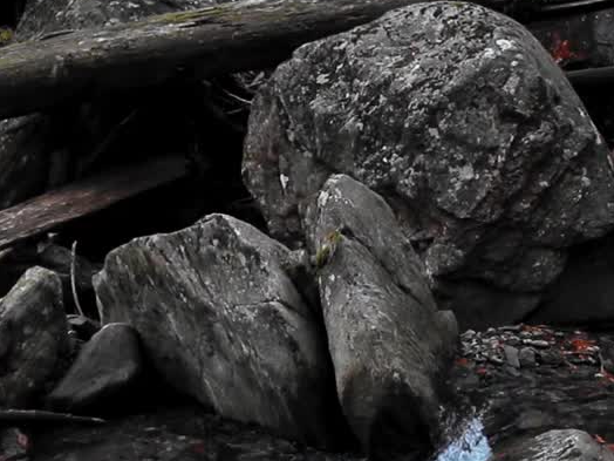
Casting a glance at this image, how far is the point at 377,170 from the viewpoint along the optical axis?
764 centimetres

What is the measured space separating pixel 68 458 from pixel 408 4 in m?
4.81

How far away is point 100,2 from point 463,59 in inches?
149

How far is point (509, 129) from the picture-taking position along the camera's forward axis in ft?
24.1

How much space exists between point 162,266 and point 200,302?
45cm

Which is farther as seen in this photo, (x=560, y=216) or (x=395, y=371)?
(x=560, y=216)

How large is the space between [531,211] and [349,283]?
209 centimetres

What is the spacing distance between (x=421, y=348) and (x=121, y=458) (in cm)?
184

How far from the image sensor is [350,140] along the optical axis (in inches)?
304

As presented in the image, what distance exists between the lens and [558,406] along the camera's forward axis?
20.1 ft

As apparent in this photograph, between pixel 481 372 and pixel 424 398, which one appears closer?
pixel 424 398

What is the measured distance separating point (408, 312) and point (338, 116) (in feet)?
7.02

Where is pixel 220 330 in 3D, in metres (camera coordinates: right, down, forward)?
(-0.51, 0.59, 6.14)

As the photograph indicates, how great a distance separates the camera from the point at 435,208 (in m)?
7.48

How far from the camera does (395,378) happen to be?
5.39 metres

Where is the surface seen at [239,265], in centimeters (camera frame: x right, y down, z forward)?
(-40, 21, 616)

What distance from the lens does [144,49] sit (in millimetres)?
8565

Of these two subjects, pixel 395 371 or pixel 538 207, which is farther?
pixel 538 207

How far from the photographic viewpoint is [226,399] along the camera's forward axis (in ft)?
20.6

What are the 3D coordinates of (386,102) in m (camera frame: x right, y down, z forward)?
(0.58, -0.94, 7.64)

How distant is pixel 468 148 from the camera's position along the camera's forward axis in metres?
7.41
